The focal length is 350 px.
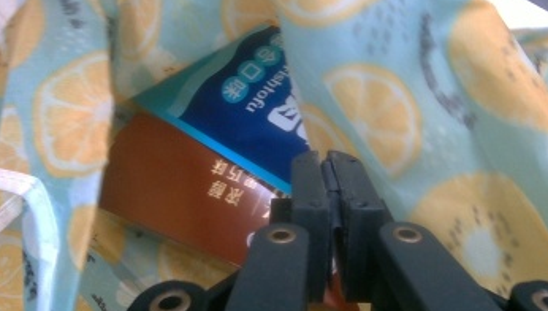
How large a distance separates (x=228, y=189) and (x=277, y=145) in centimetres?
3.5

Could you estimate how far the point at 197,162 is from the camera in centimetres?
18.4

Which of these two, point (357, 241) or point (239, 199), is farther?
point (239, 199)

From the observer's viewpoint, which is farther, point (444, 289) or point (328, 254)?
point (328, 254)

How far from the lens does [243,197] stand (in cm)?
17.6

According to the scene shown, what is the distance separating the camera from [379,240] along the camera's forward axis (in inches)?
2.58

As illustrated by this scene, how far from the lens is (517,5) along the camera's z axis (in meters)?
0.305

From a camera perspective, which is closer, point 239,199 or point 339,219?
point 339,219

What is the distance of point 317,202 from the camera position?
2.97 inches

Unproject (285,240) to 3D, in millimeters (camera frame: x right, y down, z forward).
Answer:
(2, 16, 66)

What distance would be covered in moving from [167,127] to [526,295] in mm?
176

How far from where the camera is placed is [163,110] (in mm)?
196

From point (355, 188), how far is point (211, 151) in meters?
0.118

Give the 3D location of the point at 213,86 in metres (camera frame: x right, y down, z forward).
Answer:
(-0.035, -0.039, 0.199)

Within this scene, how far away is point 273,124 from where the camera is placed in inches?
7.44

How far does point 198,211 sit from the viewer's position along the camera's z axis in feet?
0.574

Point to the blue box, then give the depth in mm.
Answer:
[233,83], 199 mm
